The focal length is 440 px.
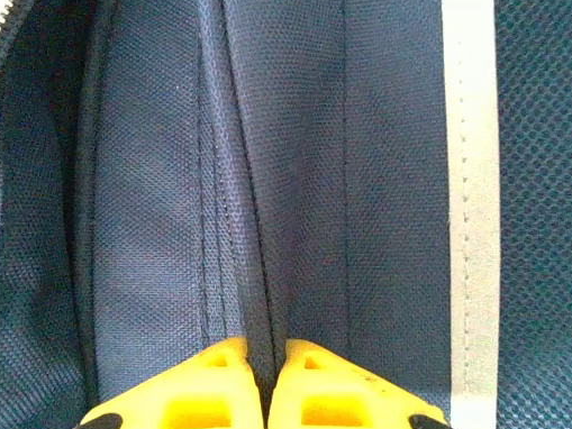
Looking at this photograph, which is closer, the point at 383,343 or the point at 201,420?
the point at 201,420

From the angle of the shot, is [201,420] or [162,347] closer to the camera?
[201,420]

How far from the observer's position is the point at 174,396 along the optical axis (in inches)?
2.76

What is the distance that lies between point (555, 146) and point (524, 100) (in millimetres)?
12

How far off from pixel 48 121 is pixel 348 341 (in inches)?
3.59

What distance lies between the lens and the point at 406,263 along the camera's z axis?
10.9cm

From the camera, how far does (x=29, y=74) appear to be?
96mm

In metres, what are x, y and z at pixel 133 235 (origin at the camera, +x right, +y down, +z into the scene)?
(-0.037, 0.005, 0.107)

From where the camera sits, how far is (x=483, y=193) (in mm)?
104

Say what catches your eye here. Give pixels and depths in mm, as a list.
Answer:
- student bag (153,148): 105 mm

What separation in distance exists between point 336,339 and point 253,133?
0.197 feet

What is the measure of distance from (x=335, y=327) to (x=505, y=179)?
5.3 cm

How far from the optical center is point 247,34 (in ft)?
0.255

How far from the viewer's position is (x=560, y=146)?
9.8 centimetres

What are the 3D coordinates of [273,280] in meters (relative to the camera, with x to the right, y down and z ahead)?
(-0.002, 0.012, 0.083)

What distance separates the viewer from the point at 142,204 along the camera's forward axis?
106mm

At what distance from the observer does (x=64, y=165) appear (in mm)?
108
